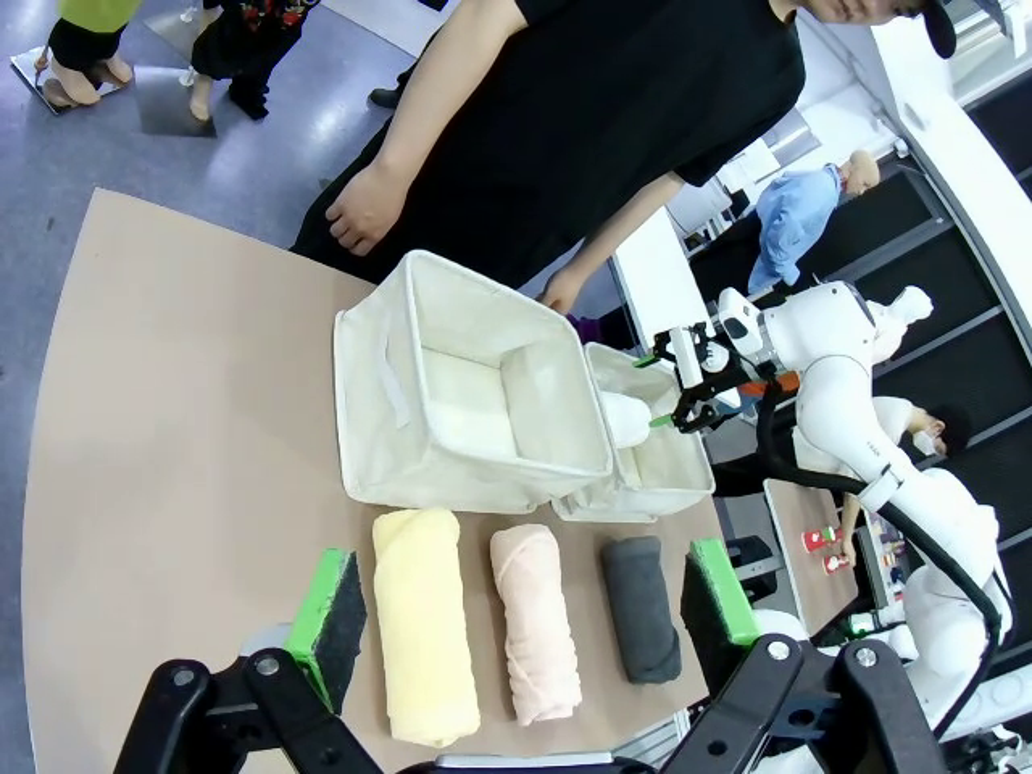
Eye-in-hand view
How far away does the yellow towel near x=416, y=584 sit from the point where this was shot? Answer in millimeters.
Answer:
489 millimetres
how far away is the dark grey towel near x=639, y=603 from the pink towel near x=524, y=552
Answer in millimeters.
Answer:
227 millimetres
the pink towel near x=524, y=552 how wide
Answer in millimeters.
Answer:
65 millimetres
